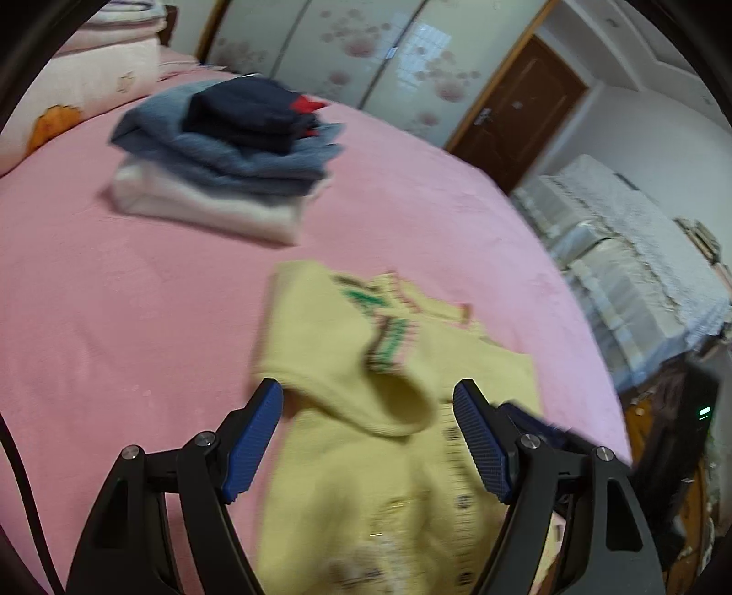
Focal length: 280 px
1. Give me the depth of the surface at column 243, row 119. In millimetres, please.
Around 212 mm.
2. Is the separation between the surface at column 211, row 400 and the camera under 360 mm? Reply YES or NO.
YES.
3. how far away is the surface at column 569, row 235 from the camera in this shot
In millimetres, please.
Around 1190 mm.
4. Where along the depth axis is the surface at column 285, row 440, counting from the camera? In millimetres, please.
Around 165 mm.
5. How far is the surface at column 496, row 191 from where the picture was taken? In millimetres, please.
Around 1122 mm.
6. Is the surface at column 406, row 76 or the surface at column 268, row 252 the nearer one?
The surface at column 268, row 252.
